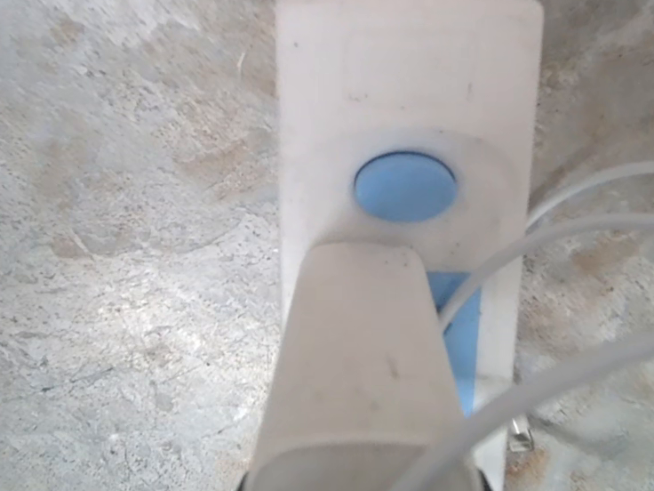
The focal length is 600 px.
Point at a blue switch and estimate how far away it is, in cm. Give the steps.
Position in the image: (402, 186)
Opposite edges: (354, 187), (456, 187)
Size in the image = 456 − 354 = 102 px
True size ≈ 2.0 cm
Depth = focal length × true size / size in the image = 600 × 2.0 / 102 = 11.8 cm
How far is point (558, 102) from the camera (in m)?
0.145
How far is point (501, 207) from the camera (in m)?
0.120
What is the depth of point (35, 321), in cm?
15.6
